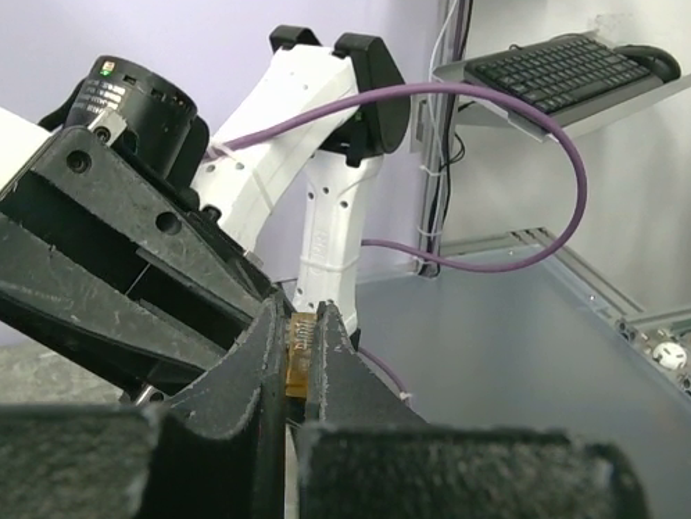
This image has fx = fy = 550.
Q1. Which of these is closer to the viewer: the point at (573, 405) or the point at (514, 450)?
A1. the point at (514, 450)

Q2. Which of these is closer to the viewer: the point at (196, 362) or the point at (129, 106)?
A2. the point at (196, 362)

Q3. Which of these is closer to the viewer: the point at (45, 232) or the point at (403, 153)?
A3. the point at (45, 232)

